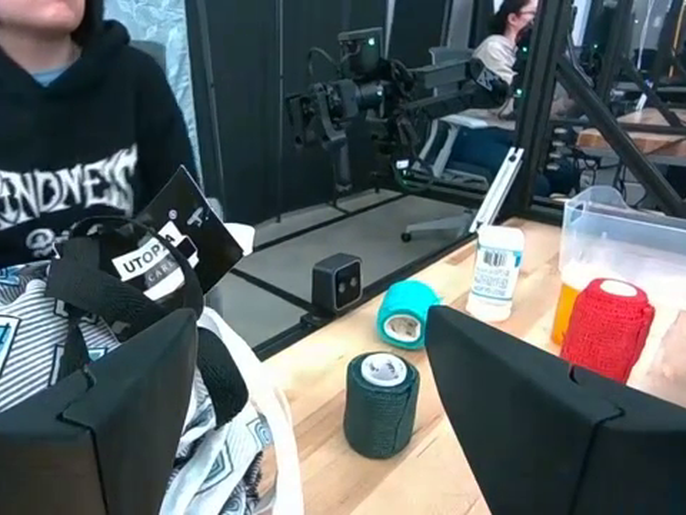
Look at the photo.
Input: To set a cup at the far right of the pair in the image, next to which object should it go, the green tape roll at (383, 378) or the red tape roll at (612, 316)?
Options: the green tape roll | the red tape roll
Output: the red tape roll
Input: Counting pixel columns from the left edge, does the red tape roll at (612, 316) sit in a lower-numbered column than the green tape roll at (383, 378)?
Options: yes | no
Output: no
